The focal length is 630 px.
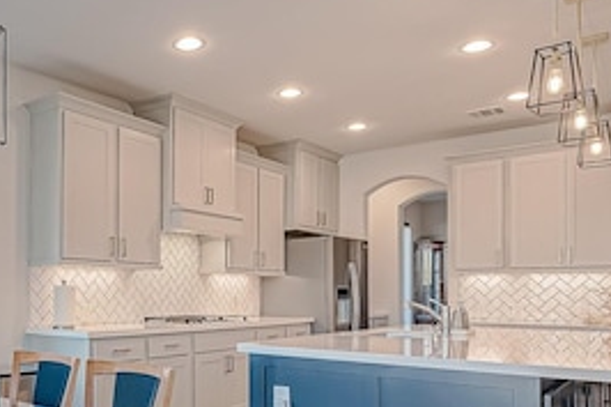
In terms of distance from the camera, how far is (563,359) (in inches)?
106

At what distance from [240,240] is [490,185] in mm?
2266

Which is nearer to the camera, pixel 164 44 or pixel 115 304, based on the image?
pixel 164 44

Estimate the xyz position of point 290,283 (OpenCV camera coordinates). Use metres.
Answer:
(-0.20, 0.85, 6.70)

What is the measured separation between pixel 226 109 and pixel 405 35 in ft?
5.91

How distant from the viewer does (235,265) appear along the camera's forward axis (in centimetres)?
592

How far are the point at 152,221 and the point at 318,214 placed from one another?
2.54m

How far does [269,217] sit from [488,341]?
3.09m

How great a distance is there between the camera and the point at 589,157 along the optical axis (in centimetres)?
392

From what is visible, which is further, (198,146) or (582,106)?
(198,146)

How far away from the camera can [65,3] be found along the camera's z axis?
10.9 feet

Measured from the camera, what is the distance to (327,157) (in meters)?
7.27

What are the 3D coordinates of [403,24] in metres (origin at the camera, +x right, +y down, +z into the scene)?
(0.49, -0.99, 3.99)

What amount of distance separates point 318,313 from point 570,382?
3.78 m

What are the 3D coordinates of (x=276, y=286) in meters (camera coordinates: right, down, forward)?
(-0.34, 0.88, 6.75)

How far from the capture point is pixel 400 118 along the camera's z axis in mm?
6116

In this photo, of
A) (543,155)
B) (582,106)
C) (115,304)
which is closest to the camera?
(582,106)

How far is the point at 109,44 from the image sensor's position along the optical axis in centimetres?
391

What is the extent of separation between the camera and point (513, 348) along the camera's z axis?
3.20 m

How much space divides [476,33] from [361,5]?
87cm

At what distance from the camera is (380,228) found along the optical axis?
823cm

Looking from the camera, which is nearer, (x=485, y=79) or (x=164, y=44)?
(x=164, y=44)

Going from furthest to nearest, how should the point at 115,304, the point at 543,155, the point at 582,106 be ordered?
the point at 543,155, the point at 115,304, the point at 582,106
